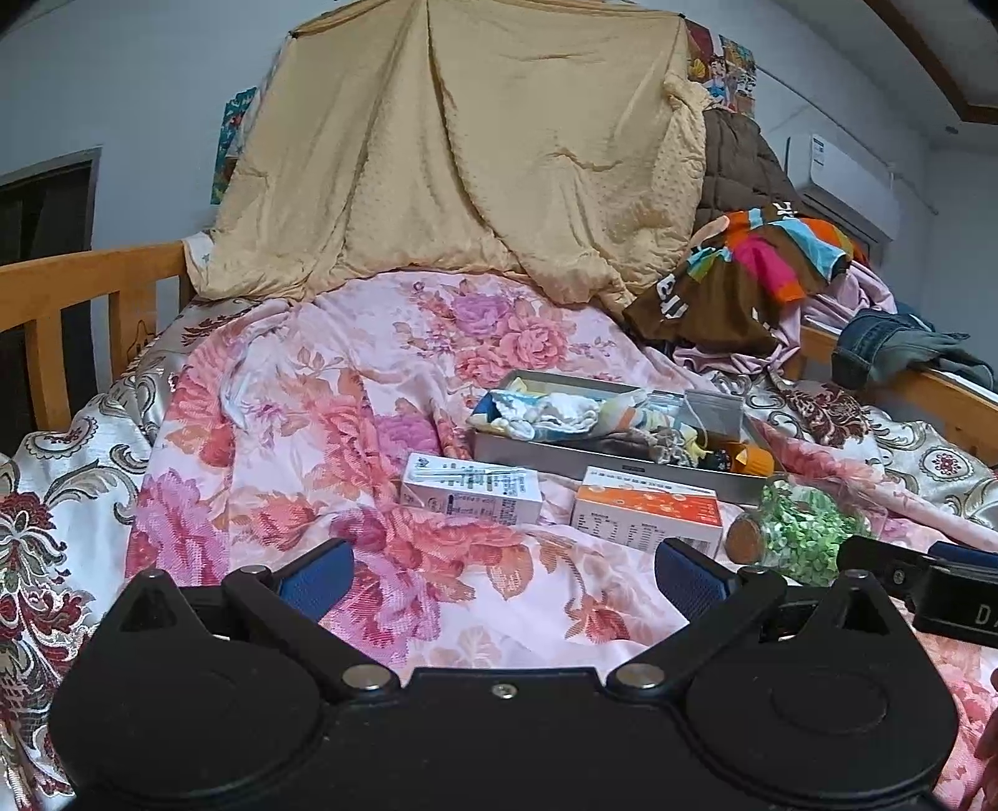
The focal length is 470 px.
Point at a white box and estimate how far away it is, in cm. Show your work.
Position in the image: (471, 490)
Edge pixels: (403, 480), (542, 500)
Span in the image = sqrt((542 - 403)^2 + (500 - 480)^2) = 140 px
True span: about 11.2 cm
Depth = focal length * true span / span in the image = 470 * 11.2 / 140 = 37.6 cm
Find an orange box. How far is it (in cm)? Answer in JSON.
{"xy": [646, 513], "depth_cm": 36.4}
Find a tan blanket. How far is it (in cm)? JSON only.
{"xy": [474, 156], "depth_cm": 103.1}
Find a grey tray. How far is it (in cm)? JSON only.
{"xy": [499, 445], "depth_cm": 48.7}
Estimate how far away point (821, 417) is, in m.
0.566
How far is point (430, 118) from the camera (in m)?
1.009
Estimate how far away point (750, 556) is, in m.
0.351
